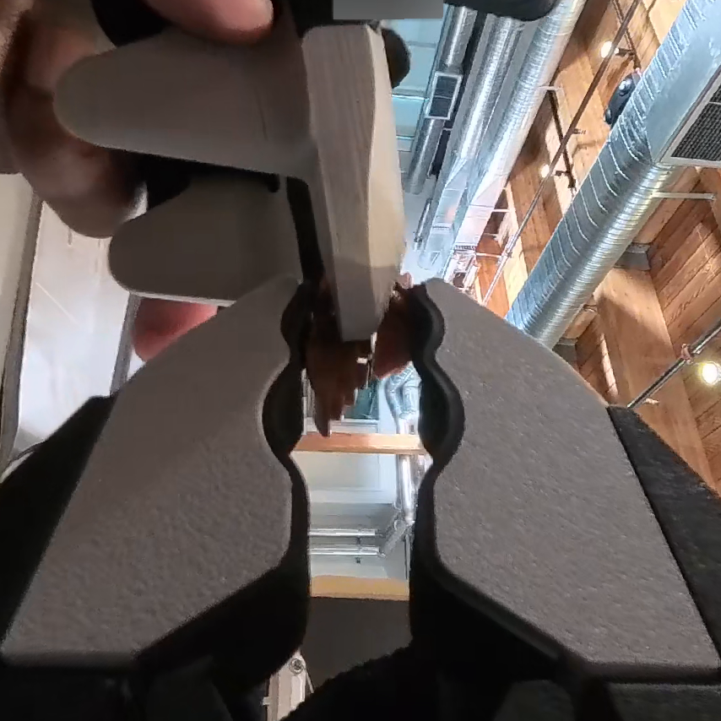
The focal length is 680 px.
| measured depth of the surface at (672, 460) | 8.7cm |
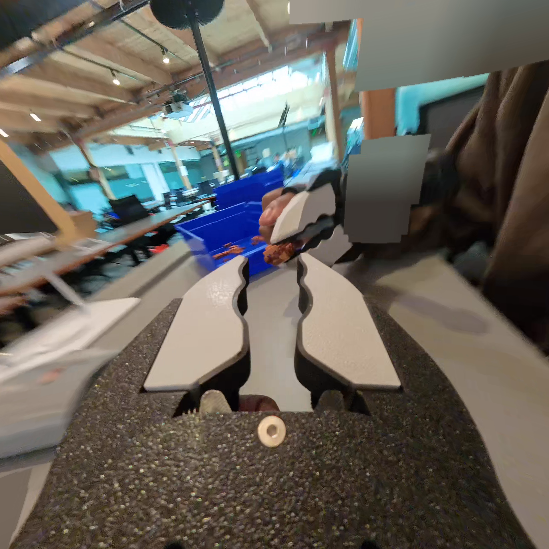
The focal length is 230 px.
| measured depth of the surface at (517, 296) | 25.2cm |
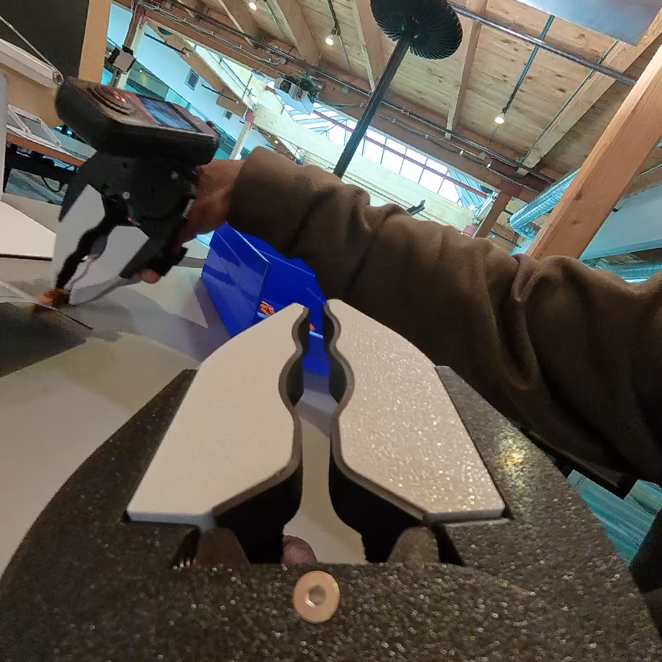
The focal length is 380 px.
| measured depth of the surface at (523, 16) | 339.2cm |
